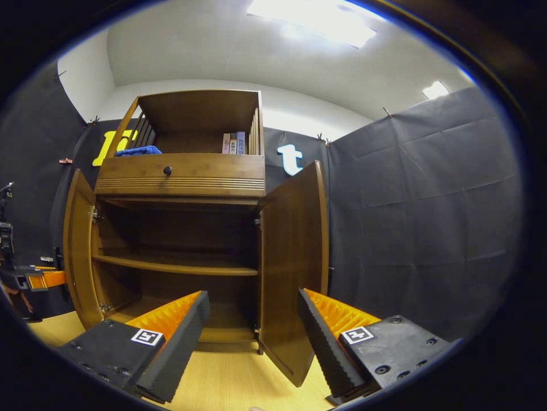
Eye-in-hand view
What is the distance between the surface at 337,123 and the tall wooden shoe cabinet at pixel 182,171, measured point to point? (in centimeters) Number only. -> 226.0
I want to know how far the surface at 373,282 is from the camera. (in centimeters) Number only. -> 87.3
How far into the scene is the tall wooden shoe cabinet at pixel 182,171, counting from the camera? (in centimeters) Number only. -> 48.3
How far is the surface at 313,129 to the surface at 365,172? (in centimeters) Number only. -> 76.3
